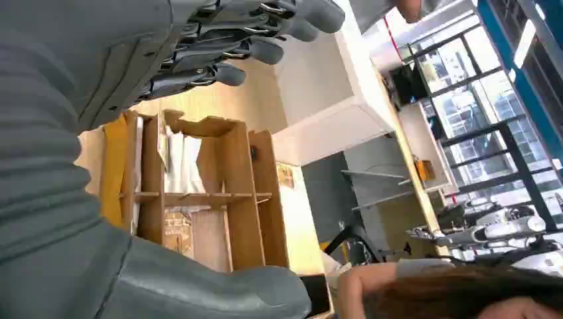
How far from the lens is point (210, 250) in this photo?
34.4 centimetres

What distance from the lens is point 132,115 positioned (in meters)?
0.305

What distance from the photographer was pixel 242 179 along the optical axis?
0.366m

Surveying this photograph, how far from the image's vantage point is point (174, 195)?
298mm

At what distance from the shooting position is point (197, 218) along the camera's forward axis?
34.9cm

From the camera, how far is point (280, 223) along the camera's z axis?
362 mm

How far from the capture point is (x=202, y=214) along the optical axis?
0.354 meters

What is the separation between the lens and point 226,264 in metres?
0.349

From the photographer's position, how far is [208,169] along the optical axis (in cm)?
38.1
